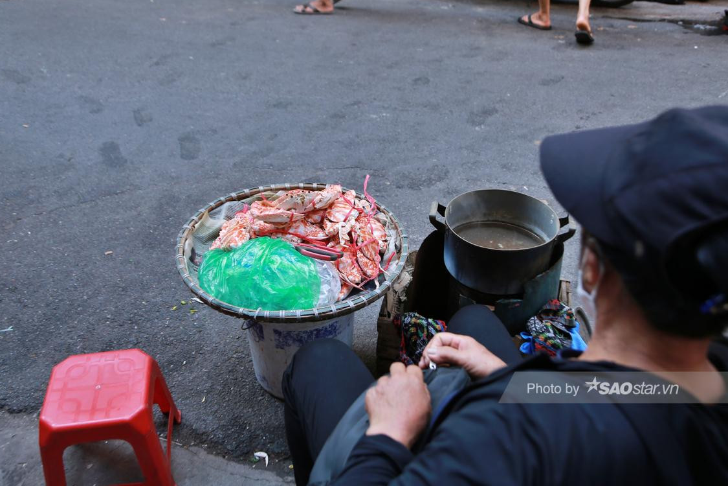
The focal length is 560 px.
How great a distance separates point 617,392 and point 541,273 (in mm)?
1236

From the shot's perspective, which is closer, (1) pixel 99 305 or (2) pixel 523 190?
(1) pixel 99 305

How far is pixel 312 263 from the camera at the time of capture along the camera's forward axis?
81.4 inches

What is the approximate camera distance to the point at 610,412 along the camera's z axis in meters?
0.92

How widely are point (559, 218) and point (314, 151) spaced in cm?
221

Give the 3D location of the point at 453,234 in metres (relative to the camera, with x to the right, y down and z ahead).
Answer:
(0.35, -0.03, 2.17)

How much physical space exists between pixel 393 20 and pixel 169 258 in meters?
4.96

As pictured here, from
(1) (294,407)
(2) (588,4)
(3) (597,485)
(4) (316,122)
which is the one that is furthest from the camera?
(2) (588,4)

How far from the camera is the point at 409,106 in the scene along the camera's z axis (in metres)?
4.84

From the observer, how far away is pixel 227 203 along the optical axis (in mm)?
2381

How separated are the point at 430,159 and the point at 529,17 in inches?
150

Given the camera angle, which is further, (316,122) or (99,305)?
(316,122)

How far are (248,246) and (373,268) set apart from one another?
471 millimetres

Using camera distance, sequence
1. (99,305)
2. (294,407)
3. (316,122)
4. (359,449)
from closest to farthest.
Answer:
(359,449) → (294,407) → (99,305) → (316,122)

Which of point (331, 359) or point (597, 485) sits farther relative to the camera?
point (331, 359)

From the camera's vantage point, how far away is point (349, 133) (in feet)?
14.6

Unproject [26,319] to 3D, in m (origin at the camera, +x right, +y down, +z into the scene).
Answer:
(-1.71, 0.38, 2.81)

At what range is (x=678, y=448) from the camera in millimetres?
904

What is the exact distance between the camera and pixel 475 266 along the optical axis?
213 cm

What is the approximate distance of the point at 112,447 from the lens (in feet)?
7.30

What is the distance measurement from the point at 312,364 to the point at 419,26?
5.96 m

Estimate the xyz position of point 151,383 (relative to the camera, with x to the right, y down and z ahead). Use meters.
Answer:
(-0.76, 0.51, 2.00)

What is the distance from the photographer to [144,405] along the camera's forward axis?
1878 millimetres
